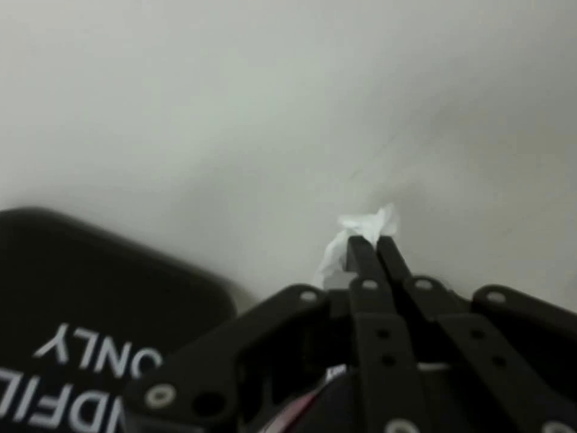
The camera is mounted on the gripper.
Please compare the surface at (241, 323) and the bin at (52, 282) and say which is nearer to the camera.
surface at (241, 323)
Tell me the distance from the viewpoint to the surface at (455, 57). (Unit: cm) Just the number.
18.8
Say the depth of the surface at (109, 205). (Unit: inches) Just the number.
10.0
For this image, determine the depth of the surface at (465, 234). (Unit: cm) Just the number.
26.4
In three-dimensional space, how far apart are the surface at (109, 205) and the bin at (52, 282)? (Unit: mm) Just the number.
51
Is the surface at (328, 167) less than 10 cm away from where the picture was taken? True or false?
False
